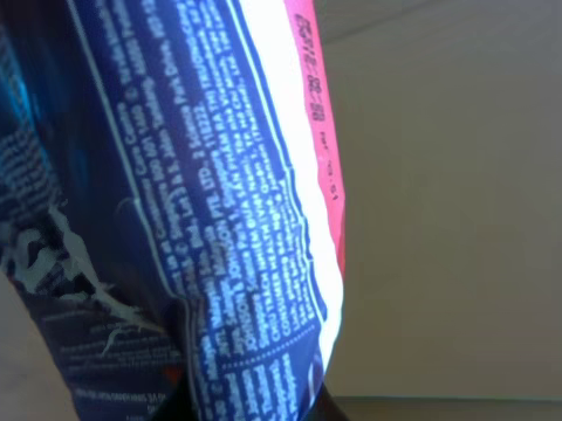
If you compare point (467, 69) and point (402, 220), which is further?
point (402, 220)

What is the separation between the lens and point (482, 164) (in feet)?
1.023

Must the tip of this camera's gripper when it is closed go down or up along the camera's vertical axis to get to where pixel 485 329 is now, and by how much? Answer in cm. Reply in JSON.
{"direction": "down", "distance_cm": 10.8}

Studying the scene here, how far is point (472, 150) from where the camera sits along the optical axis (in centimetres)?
30.2

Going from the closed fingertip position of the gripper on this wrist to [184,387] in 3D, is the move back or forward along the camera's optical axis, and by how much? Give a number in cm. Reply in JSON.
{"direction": "back", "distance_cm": 3.1}

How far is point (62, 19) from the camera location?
6.1 cm

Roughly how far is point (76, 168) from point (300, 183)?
4.3 centimetres

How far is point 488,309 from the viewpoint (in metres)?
0.448

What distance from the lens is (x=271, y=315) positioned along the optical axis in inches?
2.64

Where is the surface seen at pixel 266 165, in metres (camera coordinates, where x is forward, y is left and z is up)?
(0.069, 0.003, 0.008)

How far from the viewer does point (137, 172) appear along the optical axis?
0.064m

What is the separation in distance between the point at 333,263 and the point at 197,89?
43mm

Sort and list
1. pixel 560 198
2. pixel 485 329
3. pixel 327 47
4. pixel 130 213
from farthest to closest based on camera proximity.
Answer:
pixel 485 329 > pixel 560 198 > pixel 327 47 > pixel 130 213

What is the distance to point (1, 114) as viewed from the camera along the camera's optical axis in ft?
0.245

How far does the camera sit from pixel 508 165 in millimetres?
310

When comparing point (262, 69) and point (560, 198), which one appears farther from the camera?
point (560, 198)

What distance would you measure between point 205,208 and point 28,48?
0.147 feet

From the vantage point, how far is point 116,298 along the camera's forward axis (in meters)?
0.081

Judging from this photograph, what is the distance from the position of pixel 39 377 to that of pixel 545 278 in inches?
18.76

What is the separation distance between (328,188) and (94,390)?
0.281 ft

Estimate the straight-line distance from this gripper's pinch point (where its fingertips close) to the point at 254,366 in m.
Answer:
0.030

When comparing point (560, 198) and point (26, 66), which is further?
point (560, 198)

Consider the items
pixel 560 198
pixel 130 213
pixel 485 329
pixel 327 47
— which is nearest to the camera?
pixel 130 213

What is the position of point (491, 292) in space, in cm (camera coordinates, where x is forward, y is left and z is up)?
(42.8, -22.5, -8.9)

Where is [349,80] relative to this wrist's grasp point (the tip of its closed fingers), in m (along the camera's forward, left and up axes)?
(0.173, -0.055, 0.125)

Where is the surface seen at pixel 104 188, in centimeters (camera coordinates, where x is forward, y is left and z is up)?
(6.7, 3.2, 0.4)

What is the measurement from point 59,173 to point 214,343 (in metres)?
0.046
